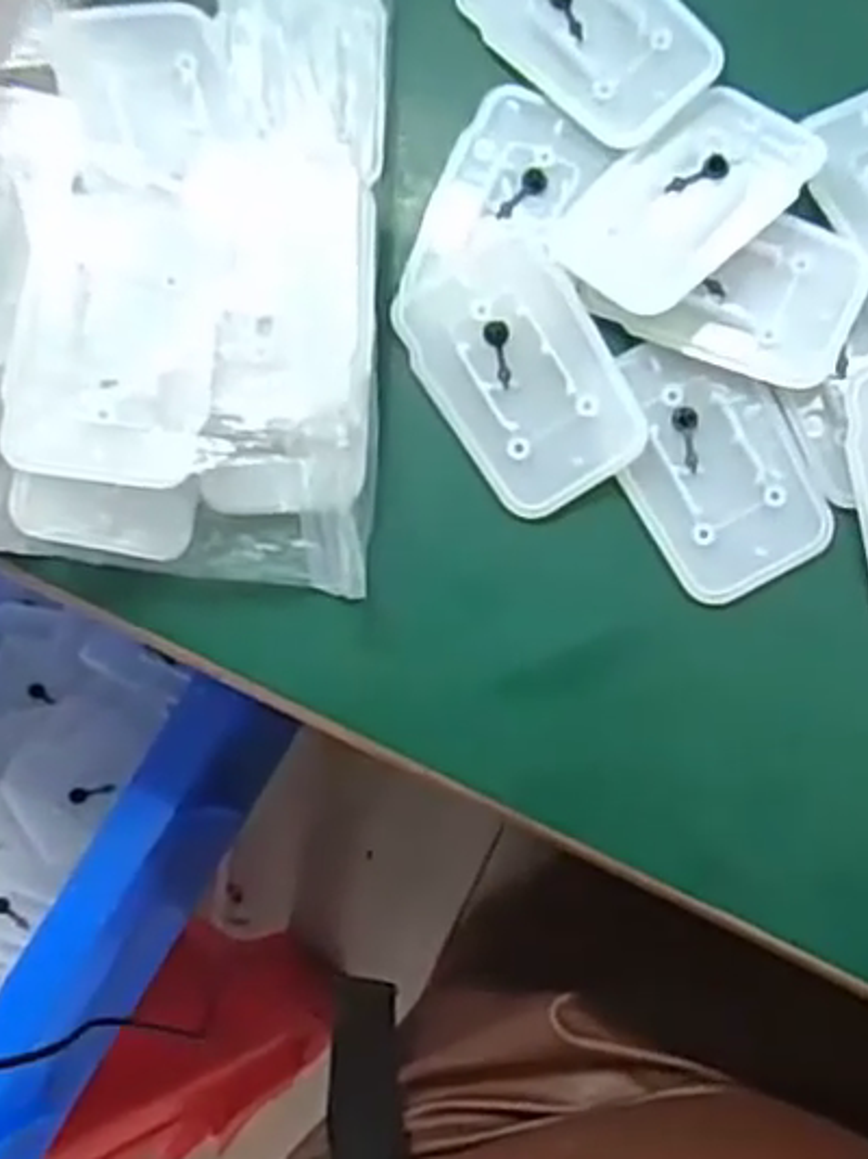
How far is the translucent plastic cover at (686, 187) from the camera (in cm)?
32.1
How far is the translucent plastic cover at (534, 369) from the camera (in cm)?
31.9
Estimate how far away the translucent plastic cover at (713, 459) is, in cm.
32.1
